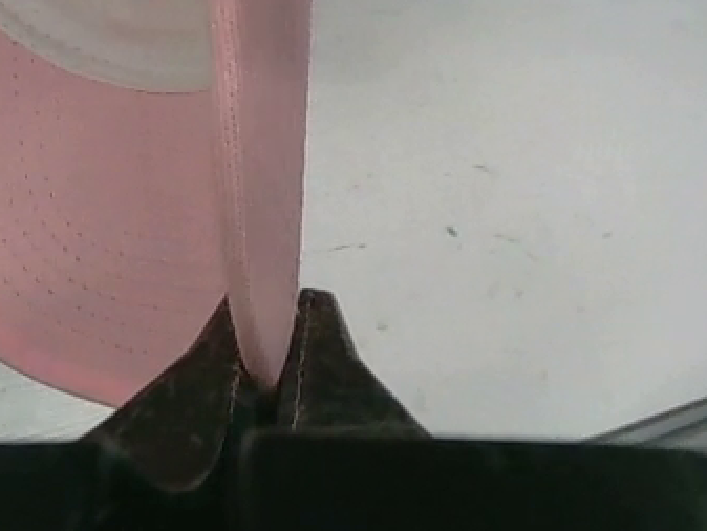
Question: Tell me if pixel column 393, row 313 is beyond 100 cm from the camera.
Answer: Nope

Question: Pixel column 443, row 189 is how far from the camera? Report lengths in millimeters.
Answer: Around 504 mm.

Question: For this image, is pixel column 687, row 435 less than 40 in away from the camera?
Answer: Yep

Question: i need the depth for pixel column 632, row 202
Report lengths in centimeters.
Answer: I'd estimate 57.3 cm.

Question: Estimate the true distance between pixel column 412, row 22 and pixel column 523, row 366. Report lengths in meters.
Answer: Close to 0.227 m.

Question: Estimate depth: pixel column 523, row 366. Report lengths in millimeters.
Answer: Around 535 mm.

